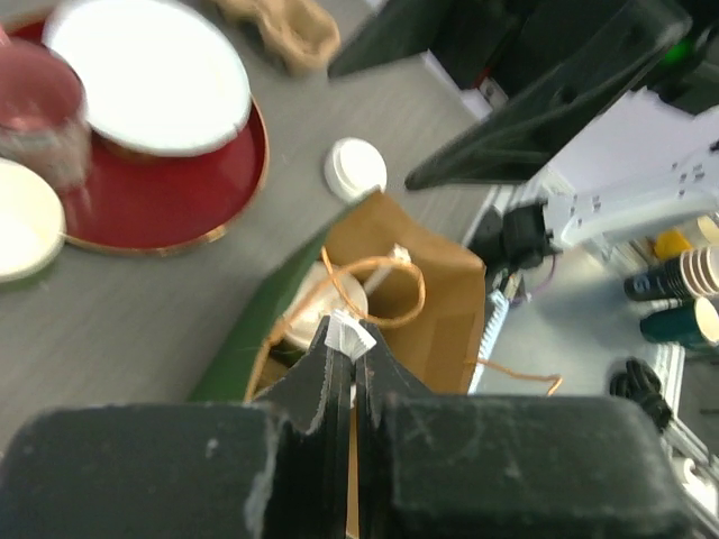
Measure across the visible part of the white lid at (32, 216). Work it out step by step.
Real span ~ 7.7 cm
Endpoints: (32, 172), (32, 273)
Span in pixels = 273 - 172 = 101 px
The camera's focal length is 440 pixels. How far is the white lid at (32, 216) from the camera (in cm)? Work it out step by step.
Distance from the camera = focal length * real span / span in pixels = 440 * 7.7 / 101 = 33.5 cm
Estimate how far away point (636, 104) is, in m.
0.744
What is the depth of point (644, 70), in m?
0.186
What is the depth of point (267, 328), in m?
0.270
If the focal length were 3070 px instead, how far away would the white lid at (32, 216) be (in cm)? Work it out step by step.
Distance from the camera = focal length * real span / span in pixels = 3070 * 7.7 / 101 = 234.0 cm
